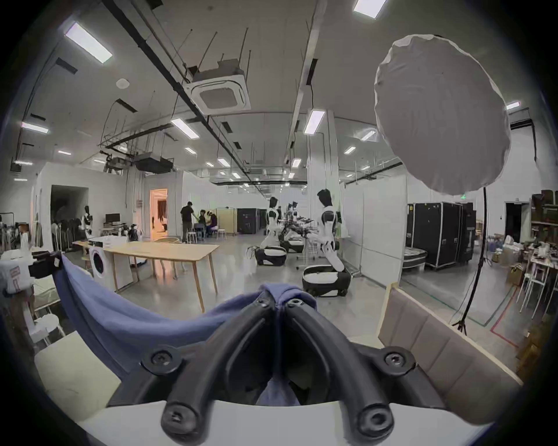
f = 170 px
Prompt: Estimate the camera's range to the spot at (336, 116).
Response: 5.39 metres.

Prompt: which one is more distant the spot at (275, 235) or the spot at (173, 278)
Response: The spot at (275, 235).

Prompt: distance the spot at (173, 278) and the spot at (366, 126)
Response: 8.40 metres.

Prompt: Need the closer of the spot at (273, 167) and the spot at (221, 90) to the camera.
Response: The spot at (221, 90).

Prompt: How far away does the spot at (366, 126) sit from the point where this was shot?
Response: 5.71 metres.

